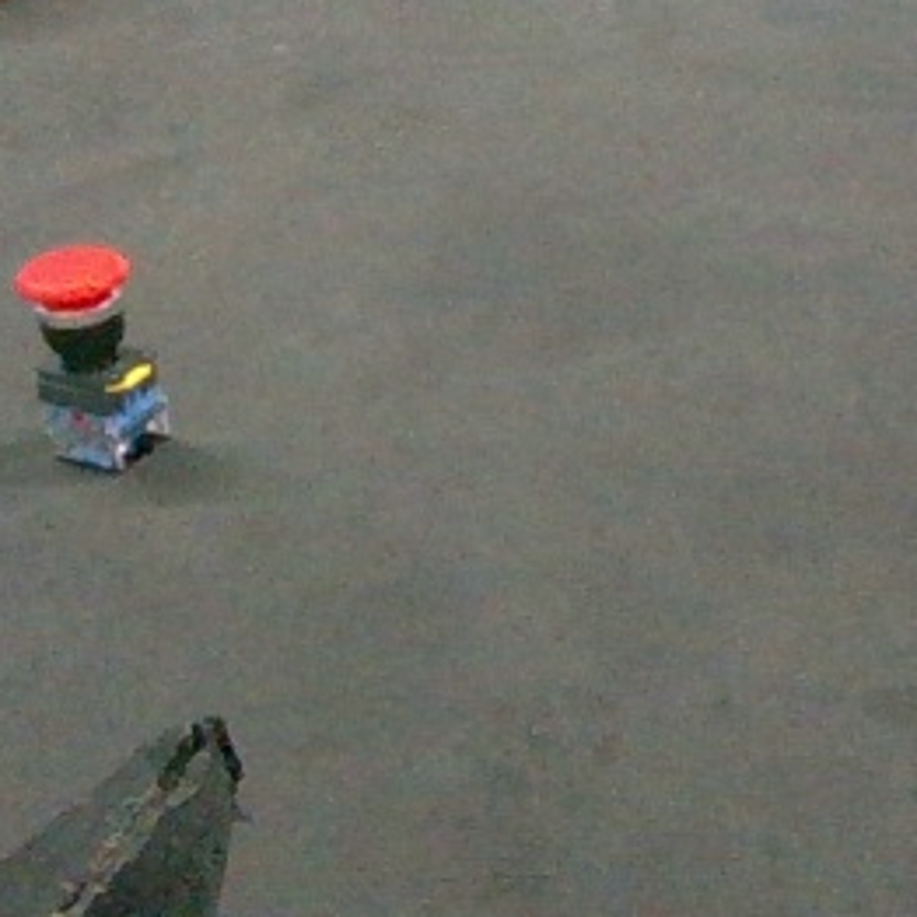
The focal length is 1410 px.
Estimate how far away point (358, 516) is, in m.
0.514
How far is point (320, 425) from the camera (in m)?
0.570
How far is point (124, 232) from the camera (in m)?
0.740
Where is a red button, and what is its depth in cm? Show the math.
Location: (64, 281)
Edge pixels: (15, 278), (127, 278)
Span in pixels = 127 - 15 = 112 px
Actual span: about 3.8 cm
Distance from the camera = focal length * actual span / span in pixels = 1410 * 3.8 / 112 = 47.8 cm
